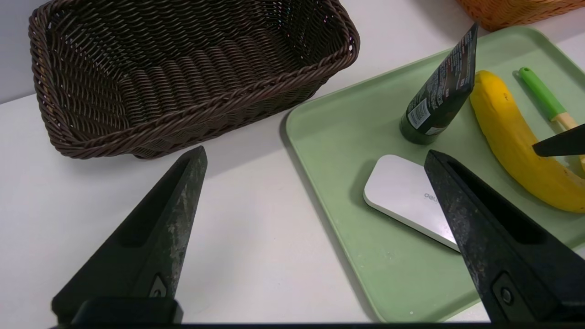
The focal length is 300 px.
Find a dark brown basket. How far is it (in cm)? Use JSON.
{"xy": [183, 69], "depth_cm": 38.4}
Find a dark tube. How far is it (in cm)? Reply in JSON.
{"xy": [438, 96], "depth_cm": 27.1}
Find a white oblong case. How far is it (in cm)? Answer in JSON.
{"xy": [402, 196], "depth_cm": 29.2}
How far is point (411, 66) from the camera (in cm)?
38.6
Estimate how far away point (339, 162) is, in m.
0.340
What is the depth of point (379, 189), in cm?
29.9
